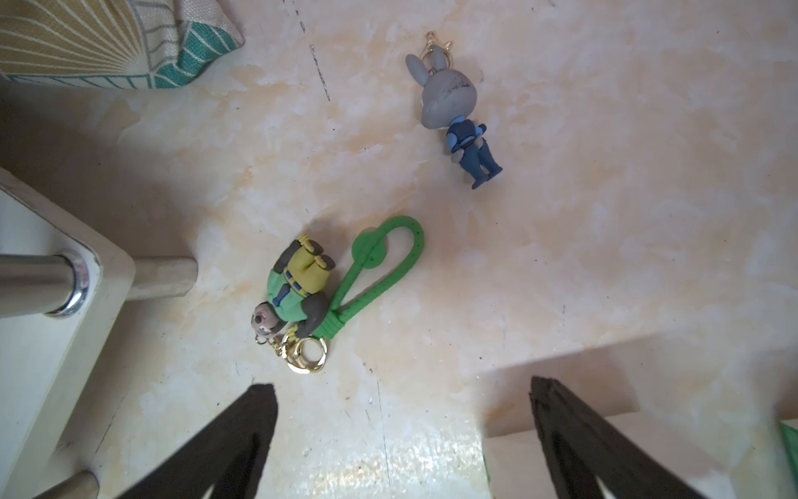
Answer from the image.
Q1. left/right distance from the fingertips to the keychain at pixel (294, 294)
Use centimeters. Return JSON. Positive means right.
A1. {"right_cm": -6.6}

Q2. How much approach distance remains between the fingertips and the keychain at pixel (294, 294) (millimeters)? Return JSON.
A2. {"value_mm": 75}

